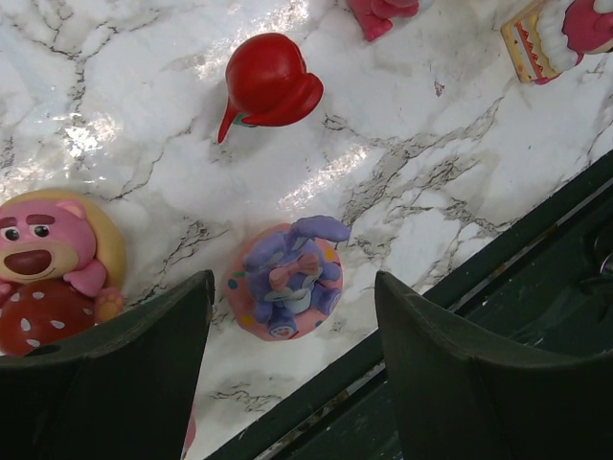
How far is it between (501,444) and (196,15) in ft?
0.625

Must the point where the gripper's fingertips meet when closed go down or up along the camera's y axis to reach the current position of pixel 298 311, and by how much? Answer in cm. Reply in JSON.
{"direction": "down", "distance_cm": 2.0}

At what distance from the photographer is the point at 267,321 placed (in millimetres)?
176

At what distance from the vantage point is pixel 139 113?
0.169 meters

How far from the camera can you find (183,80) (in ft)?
0.565

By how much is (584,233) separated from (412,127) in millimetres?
177

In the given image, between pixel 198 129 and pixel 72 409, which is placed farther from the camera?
pixel 198 129

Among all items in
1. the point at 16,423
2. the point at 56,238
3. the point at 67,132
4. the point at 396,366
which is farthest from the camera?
the point at 67,132

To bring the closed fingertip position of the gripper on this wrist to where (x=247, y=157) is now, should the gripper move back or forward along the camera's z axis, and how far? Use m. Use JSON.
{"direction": "forward", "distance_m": 0.040}

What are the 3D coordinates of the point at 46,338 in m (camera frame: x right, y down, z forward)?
(-0.089, 0.035, 0.126)

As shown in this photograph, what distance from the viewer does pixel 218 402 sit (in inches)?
8.34

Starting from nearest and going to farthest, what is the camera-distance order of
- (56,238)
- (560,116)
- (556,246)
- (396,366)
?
(396,366) < (56,238) < (560,116) < (556,246)

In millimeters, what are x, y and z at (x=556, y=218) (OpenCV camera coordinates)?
(184, -12, 275)

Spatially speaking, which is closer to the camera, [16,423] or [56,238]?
[16,423]

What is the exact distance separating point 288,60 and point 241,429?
20.0 cm

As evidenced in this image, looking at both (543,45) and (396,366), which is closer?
(396,366)

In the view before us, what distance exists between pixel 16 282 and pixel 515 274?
11.48 inches

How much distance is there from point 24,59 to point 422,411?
0.633 feet

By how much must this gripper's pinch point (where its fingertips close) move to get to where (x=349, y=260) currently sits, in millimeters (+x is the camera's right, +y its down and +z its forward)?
(30, -4, 71)

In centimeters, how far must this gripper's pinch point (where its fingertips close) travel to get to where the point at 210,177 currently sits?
7.3

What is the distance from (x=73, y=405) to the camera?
6.2 centimetres

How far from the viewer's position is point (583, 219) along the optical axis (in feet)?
0.926

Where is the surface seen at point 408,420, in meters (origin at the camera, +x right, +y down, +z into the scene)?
(0.026, 0.049, 0.099)

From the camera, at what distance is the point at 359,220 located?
0.714 ft

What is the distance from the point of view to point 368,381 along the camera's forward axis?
25.2 centimetres

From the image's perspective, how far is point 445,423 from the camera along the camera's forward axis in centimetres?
7.2

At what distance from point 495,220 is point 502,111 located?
0.071 metres
